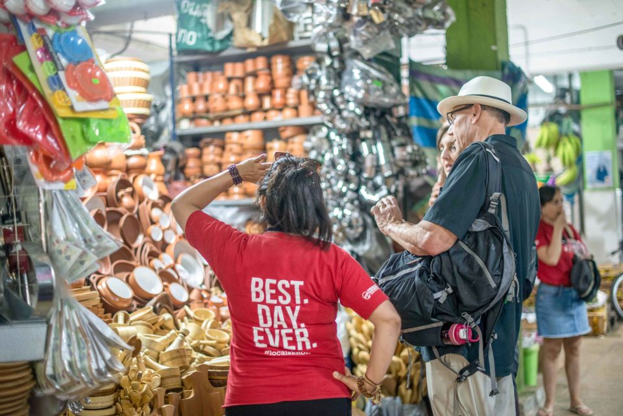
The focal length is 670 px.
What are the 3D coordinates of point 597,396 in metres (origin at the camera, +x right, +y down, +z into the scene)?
(2.34, 1.54, 5.46)

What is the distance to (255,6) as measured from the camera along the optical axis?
6.65 metres

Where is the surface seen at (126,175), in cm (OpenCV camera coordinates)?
(-133, -23, 479)

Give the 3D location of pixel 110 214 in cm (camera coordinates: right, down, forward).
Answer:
(-136, 4, 452)

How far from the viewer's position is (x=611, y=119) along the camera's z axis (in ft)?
43.5

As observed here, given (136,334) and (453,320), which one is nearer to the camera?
(453,320)

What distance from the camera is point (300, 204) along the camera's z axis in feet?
6.57

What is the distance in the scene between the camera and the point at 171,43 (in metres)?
7.00

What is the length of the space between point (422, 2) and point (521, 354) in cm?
269

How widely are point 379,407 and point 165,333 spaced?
1.28 metres

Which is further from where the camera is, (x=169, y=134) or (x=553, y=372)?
(x=169, y=134)

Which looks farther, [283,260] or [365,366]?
[365,366]

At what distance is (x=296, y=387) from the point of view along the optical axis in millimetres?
1953

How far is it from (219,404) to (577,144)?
12.7m

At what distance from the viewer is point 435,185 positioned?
3.64 m

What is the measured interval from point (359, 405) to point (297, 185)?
7.80 ft

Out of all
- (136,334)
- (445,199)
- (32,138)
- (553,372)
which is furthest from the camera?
(553,372)

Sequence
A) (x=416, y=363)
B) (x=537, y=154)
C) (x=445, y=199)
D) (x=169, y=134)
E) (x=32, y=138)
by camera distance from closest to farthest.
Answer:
1. (x=32, y=138)
2. (x=445, y=199)
3. (x=416, y=363)
4. (x=169, y=134)
5. (x=537, y=154)

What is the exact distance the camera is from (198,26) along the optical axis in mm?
6930

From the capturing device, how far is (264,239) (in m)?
2.02

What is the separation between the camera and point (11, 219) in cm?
204

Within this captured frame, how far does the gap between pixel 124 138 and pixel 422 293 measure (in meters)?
1.16

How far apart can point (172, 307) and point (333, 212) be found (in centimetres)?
169
